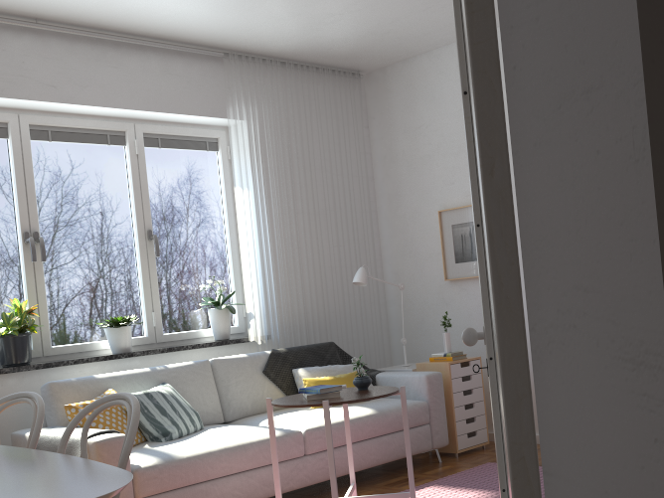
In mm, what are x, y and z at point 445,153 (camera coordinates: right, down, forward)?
(845, -705, 6537)

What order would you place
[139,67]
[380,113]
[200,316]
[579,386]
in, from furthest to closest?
1. [380,113]
2. [200,316]
3. [139,67]
4. [579,386]

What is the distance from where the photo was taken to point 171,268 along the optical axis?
6071 mm

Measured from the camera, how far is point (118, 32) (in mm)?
5658

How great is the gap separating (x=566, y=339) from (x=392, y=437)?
491 cm

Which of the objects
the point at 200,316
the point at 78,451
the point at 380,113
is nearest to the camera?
the point at 78,451

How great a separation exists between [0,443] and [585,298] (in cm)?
468

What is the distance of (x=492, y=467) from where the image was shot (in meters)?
5.28

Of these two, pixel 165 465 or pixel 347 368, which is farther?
pixel 347 368

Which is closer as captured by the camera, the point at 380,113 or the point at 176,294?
the point at 176,294

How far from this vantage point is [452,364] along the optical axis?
6207 mm

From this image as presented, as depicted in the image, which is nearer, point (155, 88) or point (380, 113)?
point (155, 88)

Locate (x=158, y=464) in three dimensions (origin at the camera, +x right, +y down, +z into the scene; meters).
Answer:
(-0.84, 1.04, 4.28)

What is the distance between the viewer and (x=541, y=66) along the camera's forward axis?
57 centimetres

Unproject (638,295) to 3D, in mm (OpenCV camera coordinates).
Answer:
(186, 28, 521)

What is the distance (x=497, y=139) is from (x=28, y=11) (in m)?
5.09

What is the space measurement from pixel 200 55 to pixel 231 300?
170 centimetres

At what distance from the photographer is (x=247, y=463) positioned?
4606mm

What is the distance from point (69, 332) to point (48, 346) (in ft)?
0.58

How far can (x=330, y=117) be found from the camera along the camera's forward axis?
6.73 m

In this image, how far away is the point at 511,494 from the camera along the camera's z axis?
1.91 feet

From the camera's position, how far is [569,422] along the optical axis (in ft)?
1.84

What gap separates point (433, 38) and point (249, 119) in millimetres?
1420
